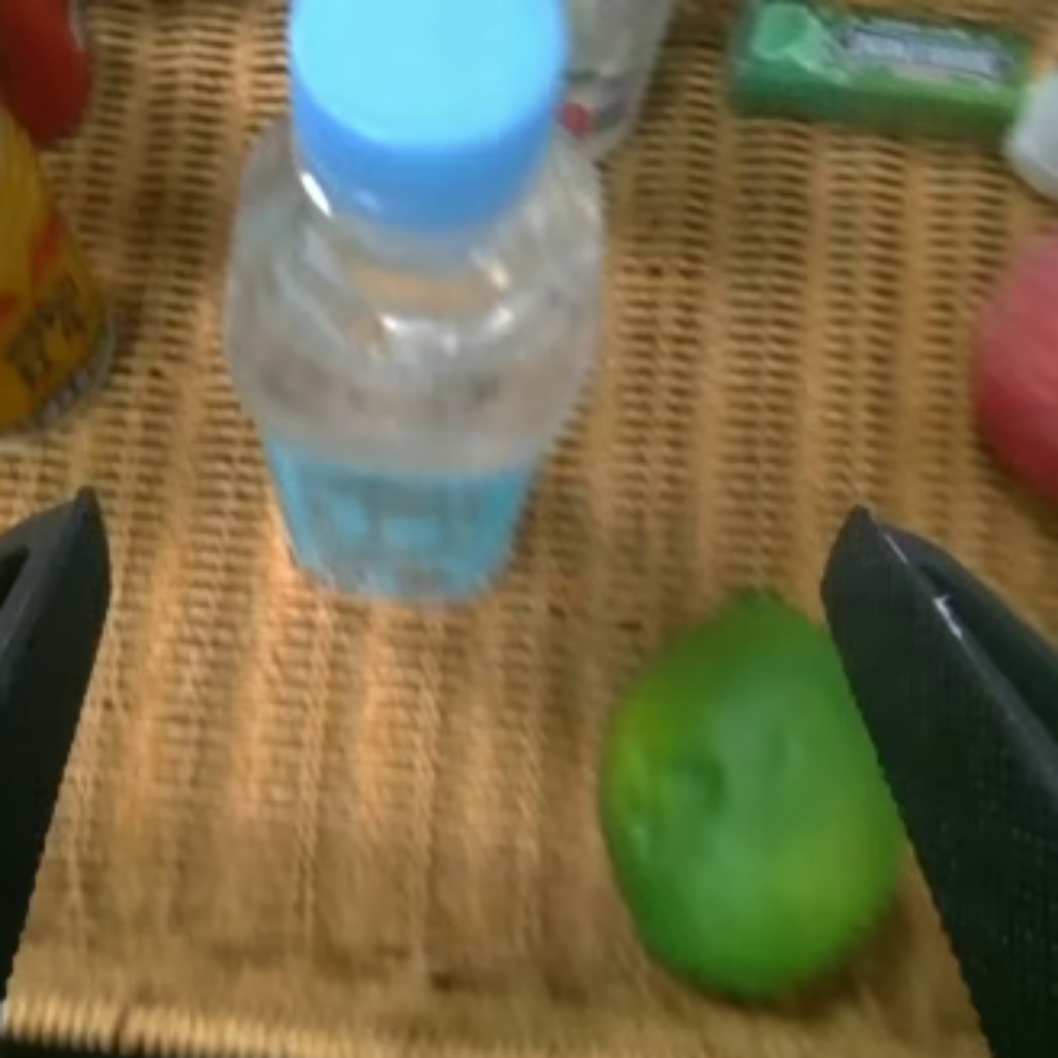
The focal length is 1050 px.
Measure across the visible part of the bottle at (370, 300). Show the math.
Real size ≈ 6.0 cm
Edges: (226, 300), (599, 300)
Apparent size = 599 - 226 = 373 px
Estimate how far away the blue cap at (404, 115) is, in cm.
12.5
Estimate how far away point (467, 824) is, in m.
0.266
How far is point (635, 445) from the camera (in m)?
0.293
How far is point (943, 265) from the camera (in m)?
0.305
